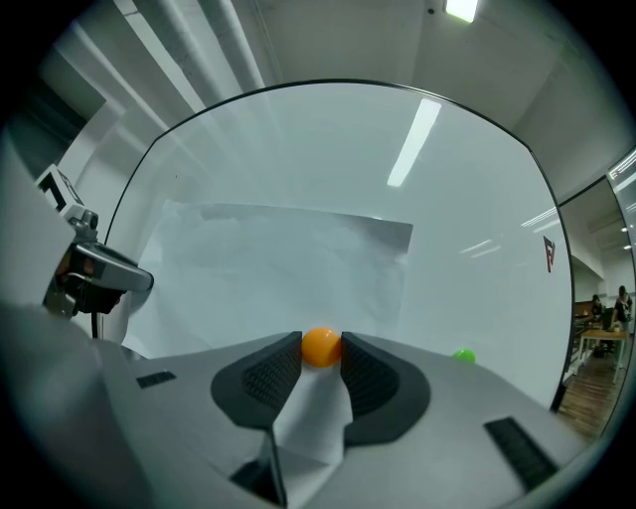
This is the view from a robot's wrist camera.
Which is the far one, the orange magnet at <321, 346> or point <207, 278>?
=> Point <207, 278>.
What's the depth to point <315, 332>?
=> Around 0.104 m.
Of point <445, 189> and point <305, 146>, which is a longer way from the camera?
=> Point <305, 146>.
How far off is point <227, 317> from whoever took this picture?
=> Around 0.114 m.
i need the depth for point <347, 262>
=> Around 0.114 m.
what is distance of point <413, 285> to the camera
=> Around 0.104 m.
Kindly provide the distance between point <227, 317> and the orange magnet at <321, 346>.
=> Around 0.084 m.
Quick check: how far is point <445, 189> from point <315, 332>?
=> Around 0.183 m.
